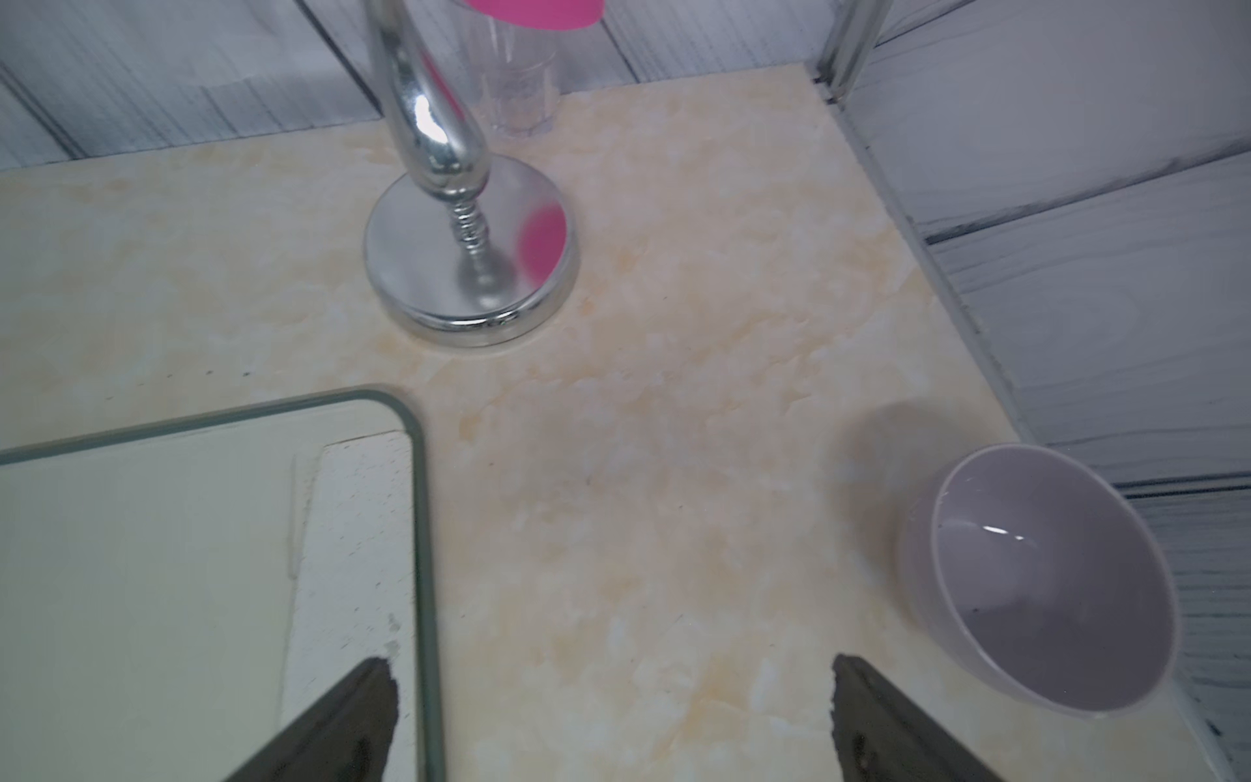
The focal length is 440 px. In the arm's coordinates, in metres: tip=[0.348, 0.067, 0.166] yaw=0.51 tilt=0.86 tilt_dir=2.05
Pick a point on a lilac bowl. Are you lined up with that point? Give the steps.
Lilac bowl: at (1043, 582)
Where the gripper would land if lowered straight down: (610, 623)
Error right in the picture ≈ 0.239 m
Error up in the picture ≈ 0.020 m
Picture right, in the arm's axes = (cos(yaw), sin(yaw)) = (cos(0.51), sin(0.51)) = (0.873, 0.488)
Picture up, in the arm's axes = (-sin(yaw), cos(yaw)) = (-0.488, 0.873)
Move = error right * picture right + error up * picture up = 0.239 * (0.873, 0.488) + 0.020 * (-0.488, 0.873) = (0.199, 0.134) m
Target = tip + move = (0.348, 0.067) + (0.199, 0.134) = (0.547, 0.201) m
Length of the move = sqrt(0.199^2 + 0.134^2) = 0.240 m
Lined up (within 0.02 m)? 0.240 >= 0.02, so no
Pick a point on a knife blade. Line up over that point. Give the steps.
Knife blade: at (351, 528)
Where the gripper would land if lowered straight down: (610, 623)
Error right in the picture ≈ -0.144 m
Error up in the picture ≈ 0.044 m
Picture right, in the arm's axes = (cos(yaw), sin(yaw)) = (cos(0.51), sin(0.51)) = (0.873, 0.488)
Picture up, in the arm's axes = (-sin(yaw), cos(yaw)) = (-0.488, 0.873)
Move = error right * picture right + error up * picture up = -0.144 * (0.873, 0.488) + 0.044 * (-0.488, 0.873) = (-0.147, -0.032) m
Target = tip + move = (0.348, 0.067) + (-0.147, -0.032) = (0.201, 0.035) m
Length of the move = sqrt((-0.147)^2 + (-0.032)^2) = 0.150 m
Lined up before moving (within 0.02 m)? 0.150 >= 0.02, so no
